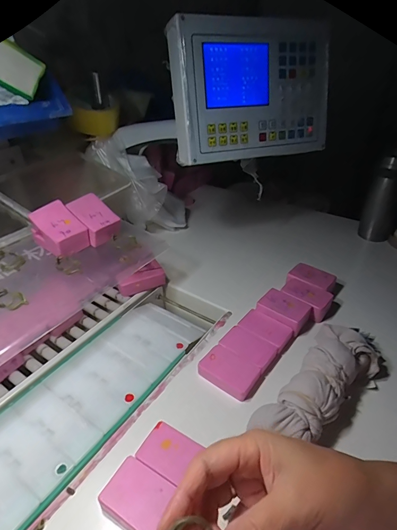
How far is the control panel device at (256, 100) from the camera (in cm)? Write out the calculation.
Opposite edges: (171, 89), (328, 89)
Real size ≈ 23.7 cm
Size in pixels = 328 - 171 = 157 px
Focal length ≈ 330 px
Distance = focal length × real size / size in pixels = 330 × 23.7 / 157 = 49.8 cm
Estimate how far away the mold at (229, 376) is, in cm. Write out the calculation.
Opposite edges: (204, 356), (254, 387)
Real size ≈ 7.3 cm
Size in pixels = √((254 - 204)² + (387 - 356)²) = 59 px
Distance = focal length × real size / size in pixels = 330 × 7.3 / 59 = 40.8 cm
